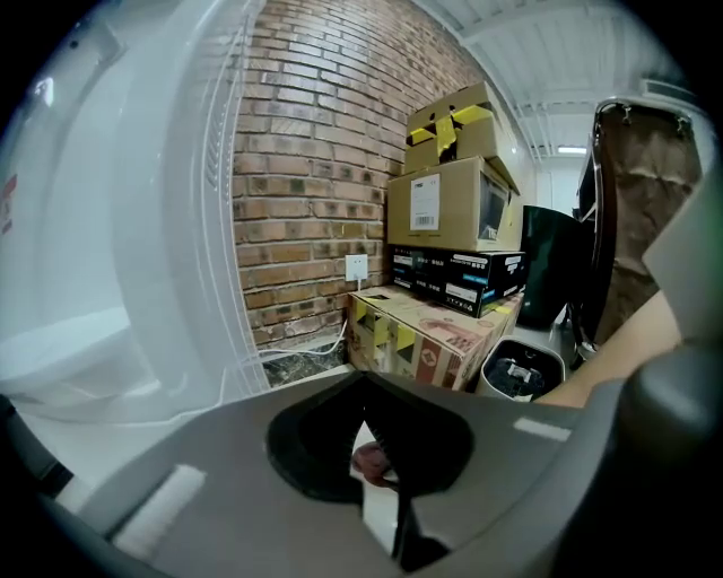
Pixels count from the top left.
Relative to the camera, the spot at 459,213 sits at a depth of 35.5 cm.
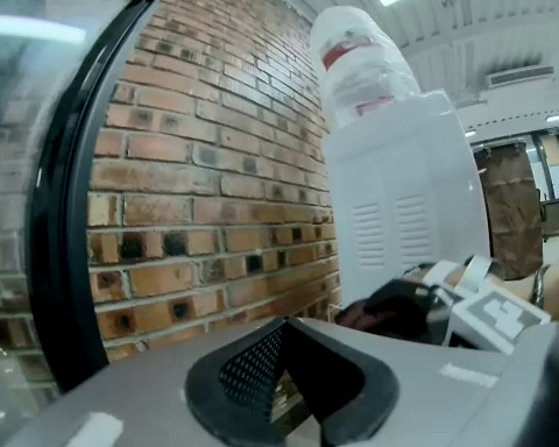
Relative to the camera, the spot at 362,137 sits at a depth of 30.8 cm.
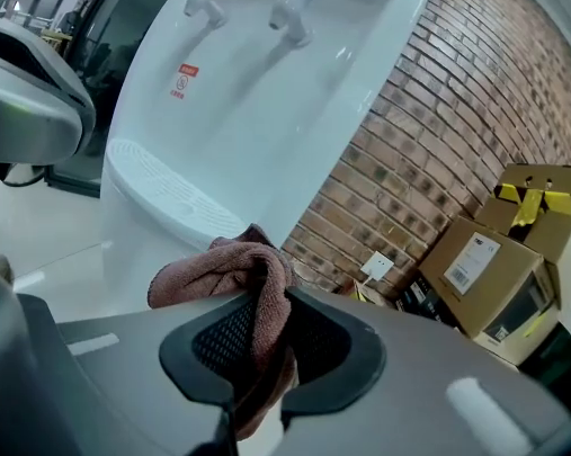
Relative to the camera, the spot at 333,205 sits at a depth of 53.5 cm.
